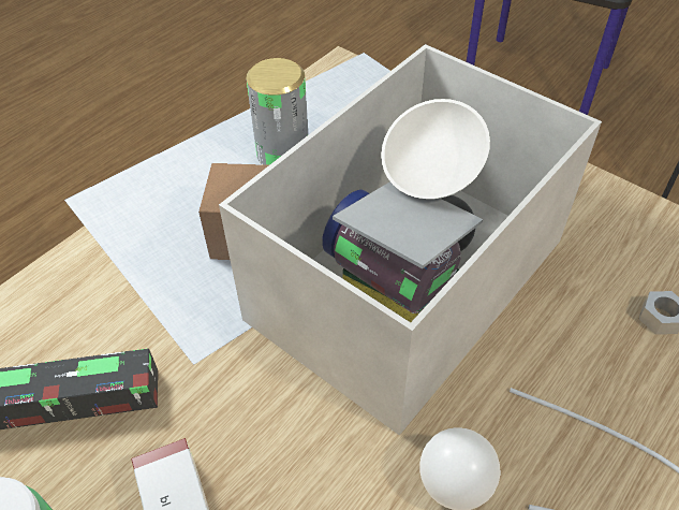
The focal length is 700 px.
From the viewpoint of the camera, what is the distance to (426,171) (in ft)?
2.24

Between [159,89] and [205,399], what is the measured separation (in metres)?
1.94

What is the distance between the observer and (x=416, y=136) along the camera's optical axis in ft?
2.27

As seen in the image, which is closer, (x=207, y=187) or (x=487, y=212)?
(x=207, y=187)

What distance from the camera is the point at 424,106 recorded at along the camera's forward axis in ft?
2.23

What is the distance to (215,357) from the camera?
0.69 meters

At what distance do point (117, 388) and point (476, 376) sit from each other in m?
0.33

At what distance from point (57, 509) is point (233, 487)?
5.89 inches

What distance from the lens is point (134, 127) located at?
228.1cm

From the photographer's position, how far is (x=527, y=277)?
74.1 centimetres

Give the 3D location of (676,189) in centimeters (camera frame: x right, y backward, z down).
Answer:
(99.1, -207.1, -19.3)

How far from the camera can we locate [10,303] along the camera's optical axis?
0.74m

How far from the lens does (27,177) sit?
213.5 centimetres

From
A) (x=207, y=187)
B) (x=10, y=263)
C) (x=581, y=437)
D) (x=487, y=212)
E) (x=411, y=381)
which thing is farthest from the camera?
(x=10, y=263)

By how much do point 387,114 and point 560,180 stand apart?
19.6cm

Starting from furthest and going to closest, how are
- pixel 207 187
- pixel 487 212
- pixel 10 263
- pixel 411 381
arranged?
pixel 10 263, pixel 487 212, pixel 207 187, pixel 411 381

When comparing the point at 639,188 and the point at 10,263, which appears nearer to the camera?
the point at 639,188

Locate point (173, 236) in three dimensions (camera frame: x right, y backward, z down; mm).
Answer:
(-188, -796, -21)

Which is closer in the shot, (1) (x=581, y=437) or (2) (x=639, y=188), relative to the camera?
(1) (x=581, y=437)

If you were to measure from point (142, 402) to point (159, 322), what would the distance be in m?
0.10

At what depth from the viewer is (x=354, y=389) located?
0.64m

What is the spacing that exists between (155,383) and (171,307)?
98 mm

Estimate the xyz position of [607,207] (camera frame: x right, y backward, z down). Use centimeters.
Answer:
(31.2, -81.8, -5.5)
